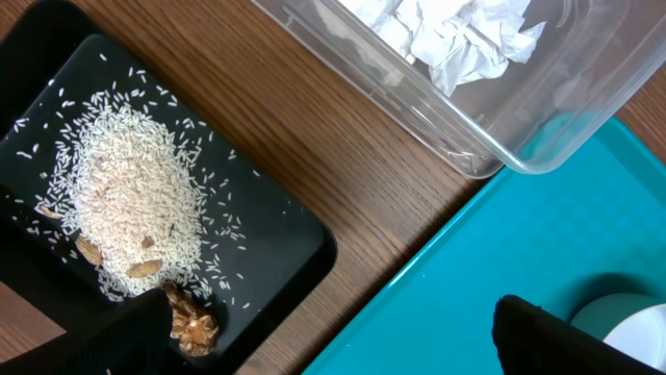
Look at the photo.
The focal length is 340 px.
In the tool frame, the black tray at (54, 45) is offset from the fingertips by 209 millimeters to the left, 58 millimeters up and 201 millimeters forward.
